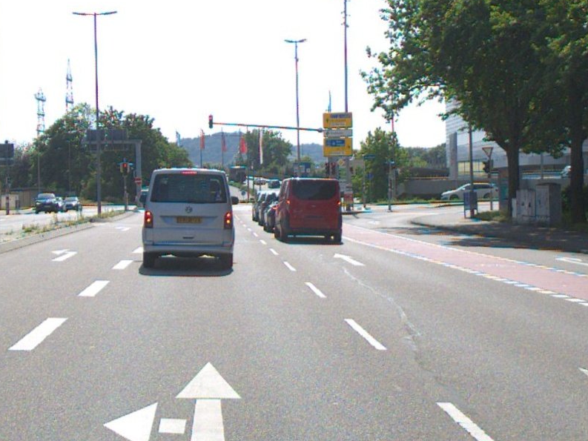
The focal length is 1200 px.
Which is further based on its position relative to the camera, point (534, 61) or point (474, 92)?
point (474, 92)

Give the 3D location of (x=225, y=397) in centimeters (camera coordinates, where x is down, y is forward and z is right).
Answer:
(125, 892, -51)

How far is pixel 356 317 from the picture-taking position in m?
14.9

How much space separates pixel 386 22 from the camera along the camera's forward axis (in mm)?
57609

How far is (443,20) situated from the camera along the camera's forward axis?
4767cm

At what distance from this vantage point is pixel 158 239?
23.3 m

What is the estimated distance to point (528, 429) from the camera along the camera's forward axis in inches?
312

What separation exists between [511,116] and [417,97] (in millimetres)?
4557

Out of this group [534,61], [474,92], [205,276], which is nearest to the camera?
[205,276]

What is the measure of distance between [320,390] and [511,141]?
4949cm

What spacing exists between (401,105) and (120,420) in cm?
5375

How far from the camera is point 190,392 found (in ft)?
30.3

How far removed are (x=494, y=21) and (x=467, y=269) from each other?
19.7 meters

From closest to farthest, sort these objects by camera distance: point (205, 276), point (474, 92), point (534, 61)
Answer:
point (205, 276) < point (534, 61) < point (474, 92)

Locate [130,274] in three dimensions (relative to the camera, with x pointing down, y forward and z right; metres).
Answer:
(0.93, 21.44, -2.94)

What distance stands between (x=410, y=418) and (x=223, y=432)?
1360 mm

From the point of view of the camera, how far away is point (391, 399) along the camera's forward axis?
29.6ft

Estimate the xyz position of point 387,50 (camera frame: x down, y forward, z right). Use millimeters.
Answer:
(-8233, 60987, 4742)

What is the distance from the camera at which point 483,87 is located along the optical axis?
51.2 metres

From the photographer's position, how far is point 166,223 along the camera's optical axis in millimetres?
23313

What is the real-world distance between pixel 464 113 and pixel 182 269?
37.5m
